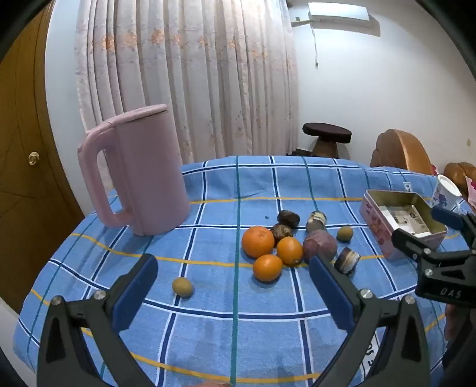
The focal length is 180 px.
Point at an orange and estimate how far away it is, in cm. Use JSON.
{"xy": [258, 239], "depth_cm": 24.0}
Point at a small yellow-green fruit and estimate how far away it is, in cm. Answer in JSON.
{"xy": [182, 286], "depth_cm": 20.1}
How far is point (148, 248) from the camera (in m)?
0.277
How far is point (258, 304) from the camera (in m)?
0.192
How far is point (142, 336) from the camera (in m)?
0.152
